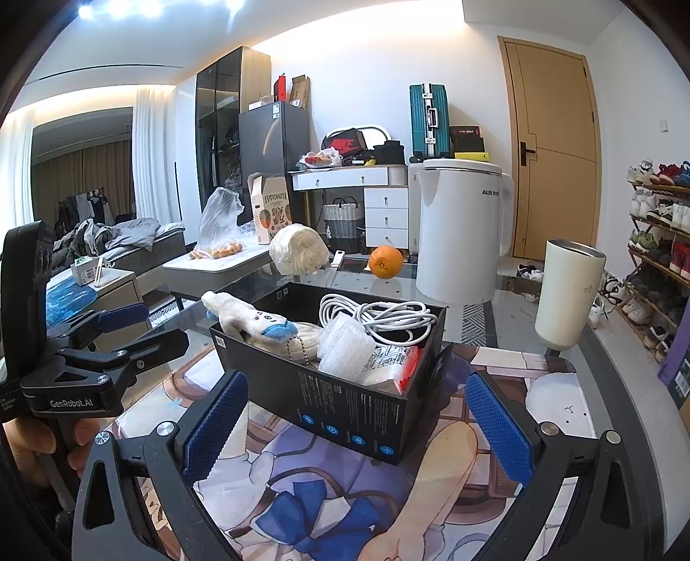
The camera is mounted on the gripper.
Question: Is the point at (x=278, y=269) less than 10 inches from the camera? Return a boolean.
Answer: false

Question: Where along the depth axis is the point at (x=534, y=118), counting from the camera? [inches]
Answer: It's 58.4 inches away.

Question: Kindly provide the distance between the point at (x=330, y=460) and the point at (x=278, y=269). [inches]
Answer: 17.3 inches or so.

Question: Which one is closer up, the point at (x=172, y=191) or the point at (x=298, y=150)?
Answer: The closer one is the point at (x=298, y=150).

